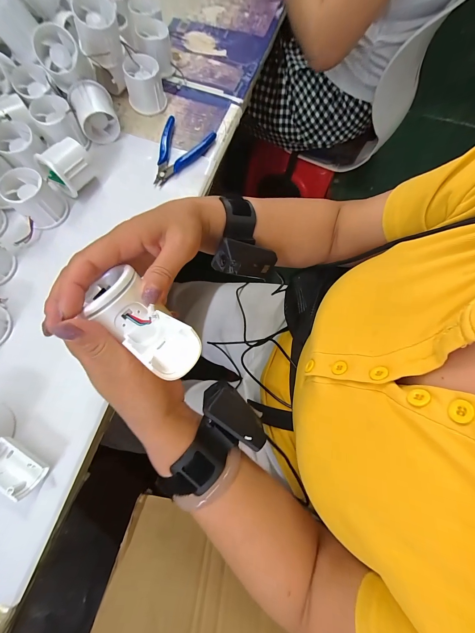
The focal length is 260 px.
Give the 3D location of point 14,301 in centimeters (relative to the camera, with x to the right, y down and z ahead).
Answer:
(-27.6, -1.9, 32.2)

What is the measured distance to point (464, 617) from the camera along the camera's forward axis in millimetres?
120

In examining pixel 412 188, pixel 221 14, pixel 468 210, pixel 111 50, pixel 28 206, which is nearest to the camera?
pixel 468 210

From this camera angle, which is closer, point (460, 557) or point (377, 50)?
point (460, 557)

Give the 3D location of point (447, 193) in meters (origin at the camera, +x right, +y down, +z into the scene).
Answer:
(0.161, -0.094, 0.199)

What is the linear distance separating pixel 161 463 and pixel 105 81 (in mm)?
529

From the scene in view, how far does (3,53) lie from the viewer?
1.156 ft

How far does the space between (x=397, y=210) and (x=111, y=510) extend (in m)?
0.86

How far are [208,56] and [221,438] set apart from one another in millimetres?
620

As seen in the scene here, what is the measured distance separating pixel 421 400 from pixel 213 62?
1.973ft

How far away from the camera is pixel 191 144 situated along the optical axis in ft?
1.33

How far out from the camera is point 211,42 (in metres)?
0.48

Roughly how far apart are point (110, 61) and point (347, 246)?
41.9 centimetres

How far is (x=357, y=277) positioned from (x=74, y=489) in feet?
1.20

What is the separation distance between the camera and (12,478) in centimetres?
25.9

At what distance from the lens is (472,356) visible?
150 mm

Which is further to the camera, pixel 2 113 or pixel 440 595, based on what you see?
pixel 2 113

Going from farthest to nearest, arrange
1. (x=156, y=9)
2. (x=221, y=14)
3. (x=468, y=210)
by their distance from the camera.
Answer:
(x=221, y=14) → (x=156, y=9) → (x=468, y=210)

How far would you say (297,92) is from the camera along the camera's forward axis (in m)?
0.61

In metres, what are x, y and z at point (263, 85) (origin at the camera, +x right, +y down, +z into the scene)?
(0.062, -0.559, 0.628)

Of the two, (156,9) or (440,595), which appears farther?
(156,9)

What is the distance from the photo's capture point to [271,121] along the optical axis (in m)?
0.66

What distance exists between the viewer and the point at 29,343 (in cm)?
31.2
